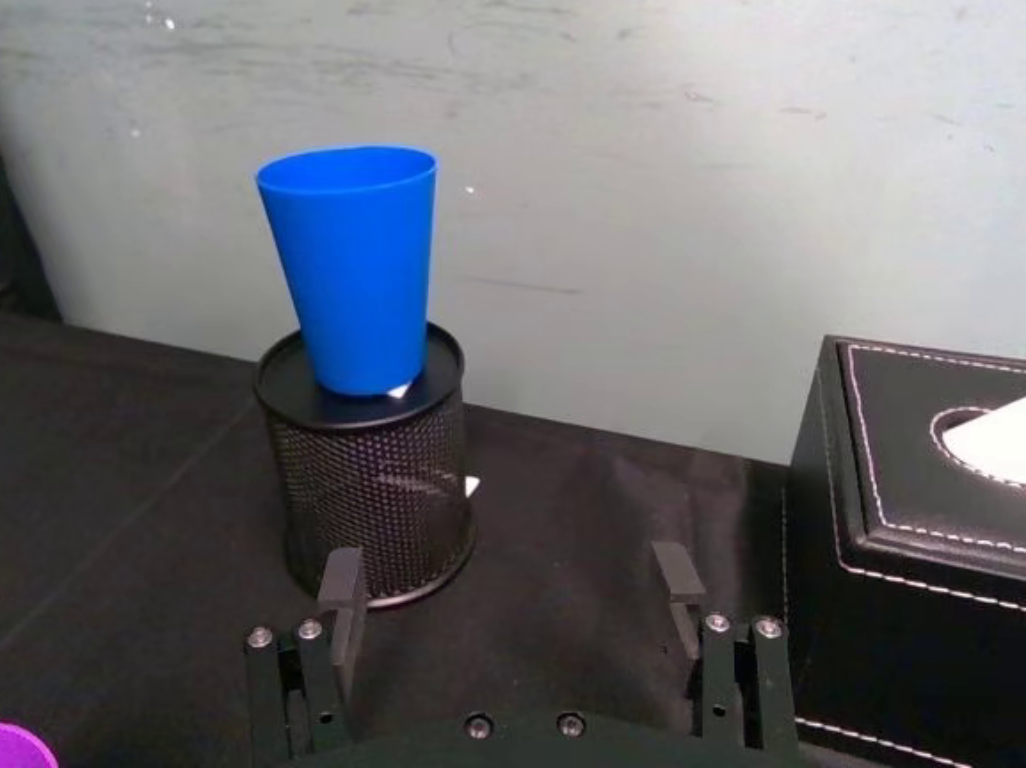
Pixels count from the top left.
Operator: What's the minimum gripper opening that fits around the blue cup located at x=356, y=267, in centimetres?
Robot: Approximately 5.2 cm.
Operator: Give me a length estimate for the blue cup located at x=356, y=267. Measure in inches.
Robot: Looks like 3.8 in.
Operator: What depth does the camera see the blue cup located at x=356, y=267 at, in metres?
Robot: Somewhere near 0.234 m.
